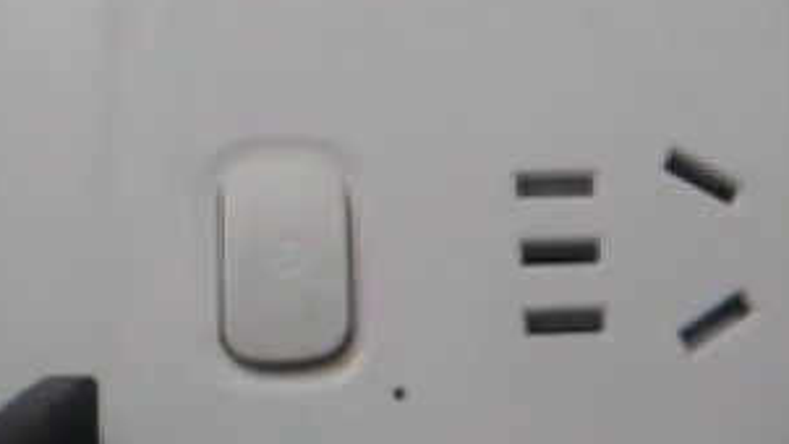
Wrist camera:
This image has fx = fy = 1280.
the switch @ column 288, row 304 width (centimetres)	1.1
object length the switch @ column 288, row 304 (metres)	0.020
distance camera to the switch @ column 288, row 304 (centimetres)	11.1
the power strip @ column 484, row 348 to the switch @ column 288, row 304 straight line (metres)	0.018
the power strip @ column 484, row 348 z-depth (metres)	0.113
